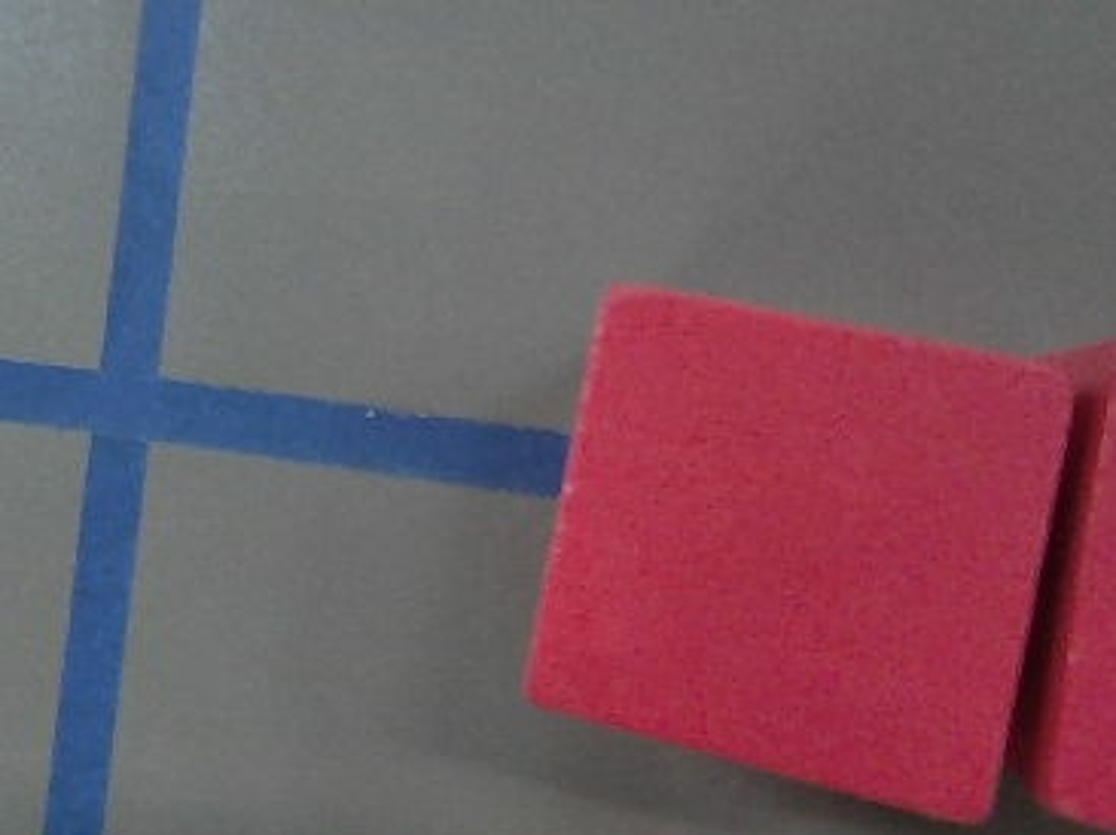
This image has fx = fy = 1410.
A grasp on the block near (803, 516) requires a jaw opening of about 5 centimetres.
